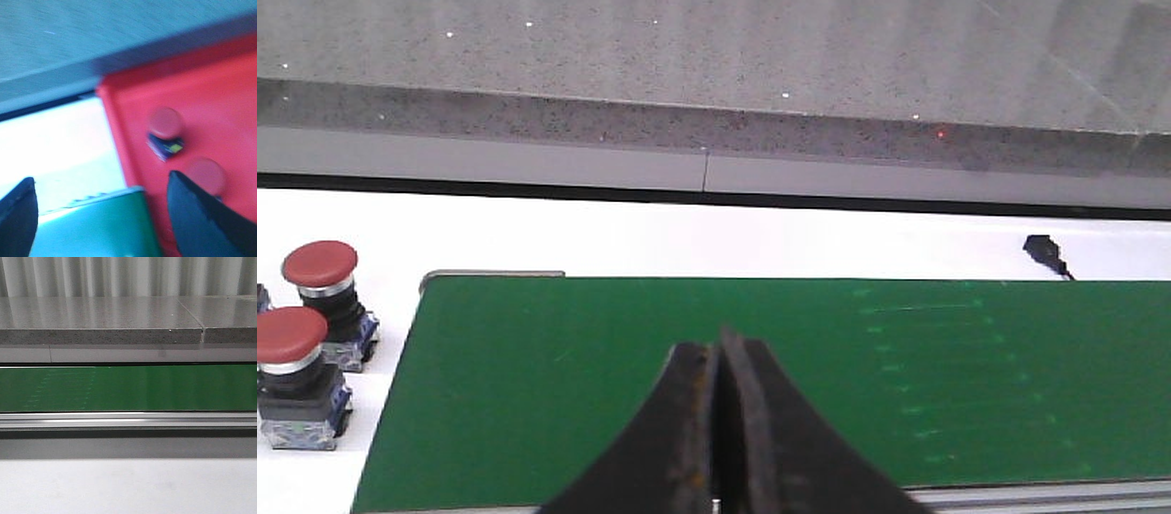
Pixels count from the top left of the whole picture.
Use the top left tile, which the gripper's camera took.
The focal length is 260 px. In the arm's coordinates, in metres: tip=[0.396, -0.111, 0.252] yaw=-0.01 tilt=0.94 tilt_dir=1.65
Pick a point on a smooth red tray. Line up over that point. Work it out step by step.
Smooth red tray: pixel (229, 97)
Where the gripper would land: (127, 247)
Gap right in the picture: about 0.153 m
Gap up in the picture: about 0.195 m
Picture right, in the arm's axes = (cos(yaw), sin(yaw)) = (cos(-0.01), sin(-0.01)) = (1.000, -0.010)
Picture up, in the arm's axes = (-sin(yaw), cos(yaw)) = (0.010, 1.000)
Move = gap right * picture right + gap up * picture up = 0.153 * (1.000, -0.010) + 0.195 * (0.010, 1.000) = (0.155, 0.193) m
Target = tip + move = (0.396, -0.111) + (0.155, 0.193) = (0.551, 0.082) m
Length of the move = sqrt(0.155^2 + 0.193^2) = 0.248 m
Lined up already (within 0.02 m)? 0.248 >= 0.02, so no
